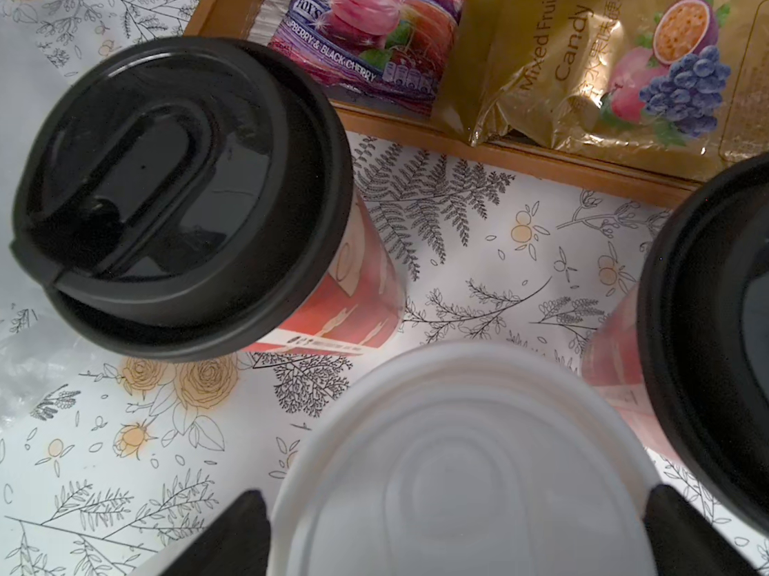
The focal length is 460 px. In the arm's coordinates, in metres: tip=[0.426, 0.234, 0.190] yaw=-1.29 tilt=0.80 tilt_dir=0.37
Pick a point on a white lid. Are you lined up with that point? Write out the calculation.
White lid: pixel (461, 541)
Where the gripper would land if lowered vertically: (454, 514)
Gap right in the picture ≈ 0.002 m
Gap up in the picture ≈ -0.001 m
Picture right, in the arm's axes = (cos(yaw), sin(yaw)) = (cos(-1.29), sin(-1.29)) = (0.277, -0.961)
Picture up, in the arm's axes = (-sin(yaw), cos(yaw)) = (0.961, 0.277)
Move = gap right · picture right + gap up · picture up = 0.002 · (0.277, -0.961) + (-0.001) · (0.961, 0.277) = (0.000, -0.002) m
Target = tip + move = (0.426, 0.234) + (0.000, -0.002) = (0.426, 0.232) m
Length of the move = √(0.000² + (-0.002)²) = 0.002 m
Lined up (within 0.02 m)? 0.002 < 0.02, so yes
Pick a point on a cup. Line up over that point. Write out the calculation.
Cup: pixel (198, 242)
Where the gripper would land if lowered vertically: (454, 514)
Gap right in the picture ≈ -0.062 m
Gap up in the picture ≈ 0.054 m
Picture right, in the arm's axes = (cos(yaw), sin(yaw)) = (cos(-1.29), sin(-1.29)) = (0.277, -0.961)
Picture up, in the arm's axes = (-sin(yaw), cos(yaw)) = (0.961, 0.277)
Move = gap right · picture right + gap up · picture up = -0.062 · (0.277, -0.961) + 0.054 · (0.961, 0.277) = (0.035, 0.075) m
Target = tip + move = (0.426, 0.234) + (0.035, 0.075) = (0.461, 0.309) m
Length of the move = √(0.035² + 0.075²) = 0.083 m
Already lined up (within 0.02 m)? 0.083 ≥ 0.02, so no
